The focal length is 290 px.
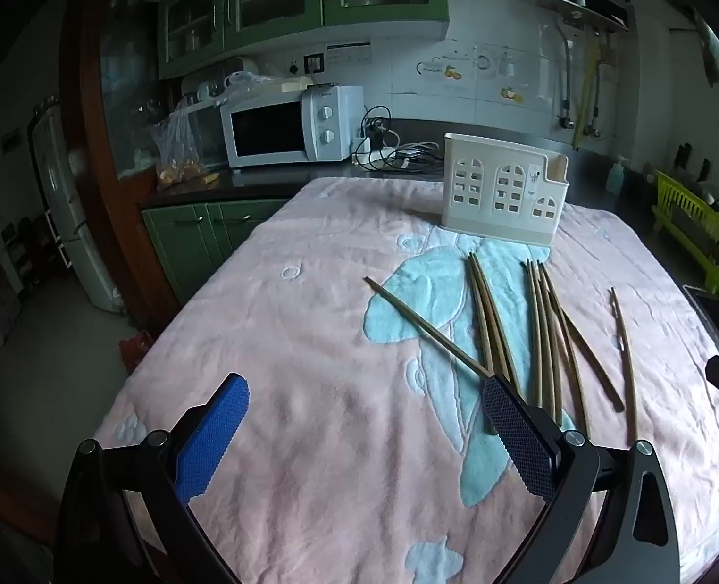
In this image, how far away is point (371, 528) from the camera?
0.136m

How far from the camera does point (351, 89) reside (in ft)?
2.506

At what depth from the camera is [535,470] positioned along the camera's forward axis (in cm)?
6.0

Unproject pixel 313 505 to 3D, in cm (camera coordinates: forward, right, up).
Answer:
(14.9, -3.1, -13.7)

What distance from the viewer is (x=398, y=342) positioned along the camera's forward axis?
0.850 ft

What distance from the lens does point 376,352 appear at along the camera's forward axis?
0.251 metres

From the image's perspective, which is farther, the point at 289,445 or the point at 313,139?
the point at 313,139

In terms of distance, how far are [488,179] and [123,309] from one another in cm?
186.3

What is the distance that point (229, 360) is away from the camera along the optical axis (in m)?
0.246

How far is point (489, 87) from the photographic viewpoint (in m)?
0.828

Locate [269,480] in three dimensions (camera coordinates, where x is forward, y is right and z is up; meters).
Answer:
(0.162, -0.062, -0.129)

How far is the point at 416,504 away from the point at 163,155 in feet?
4.118

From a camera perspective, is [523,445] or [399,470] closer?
[523,445]

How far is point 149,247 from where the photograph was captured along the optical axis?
964 millimetres

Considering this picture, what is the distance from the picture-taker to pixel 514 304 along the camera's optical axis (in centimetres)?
28.7

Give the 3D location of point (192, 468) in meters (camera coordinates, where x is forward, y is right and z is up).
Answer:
(0.061, -0.047, -0.049)

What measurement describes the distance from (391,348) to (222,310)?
7.52 inches

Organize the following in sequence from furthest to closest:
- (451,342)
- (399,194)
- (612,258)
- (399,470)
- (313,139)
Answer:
(313,139) > (399,194) > (612,258) > (451,342) > (399,470)

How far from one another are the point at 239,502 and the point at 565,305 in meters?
0.373

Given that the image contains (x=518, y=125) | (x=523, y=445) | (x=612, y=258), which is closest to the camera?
(x=523, y=445)

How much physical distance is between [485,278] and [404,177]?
48.4 centimetres

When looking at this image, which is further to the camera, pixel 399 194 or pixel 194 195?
pixel 194 195

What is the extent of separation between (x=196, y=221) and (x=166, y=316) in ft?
1.840
